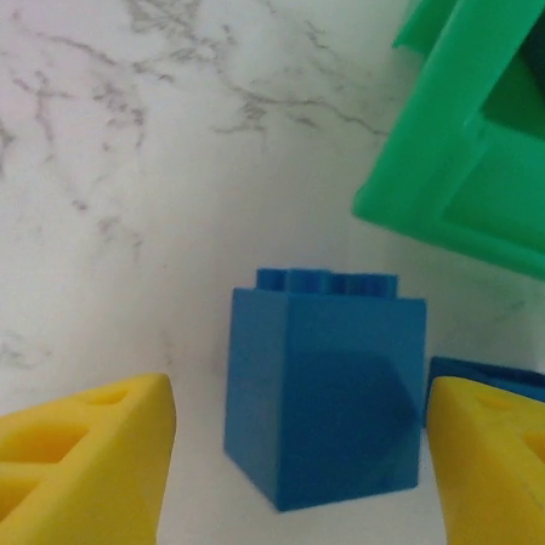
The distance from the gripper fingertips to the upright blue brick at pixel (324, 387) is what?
0.3 inches in a straight line.
